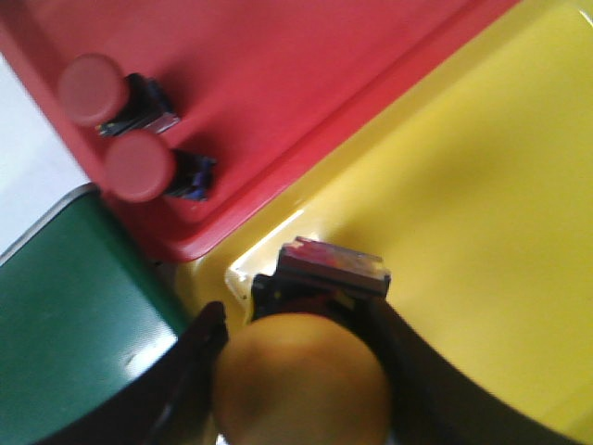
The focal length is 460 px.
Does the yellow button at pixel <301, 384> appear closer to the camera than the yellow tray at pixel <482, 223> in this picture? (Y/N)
Y
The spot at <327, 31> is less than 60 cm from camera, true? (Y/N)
Y
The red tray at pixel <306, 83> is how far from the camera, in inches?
12 in
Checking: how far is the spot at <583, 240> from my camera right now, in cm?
29 cm
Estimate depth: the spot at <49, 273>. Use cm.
26 cm
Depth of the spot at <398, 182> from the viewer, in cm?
30 cm
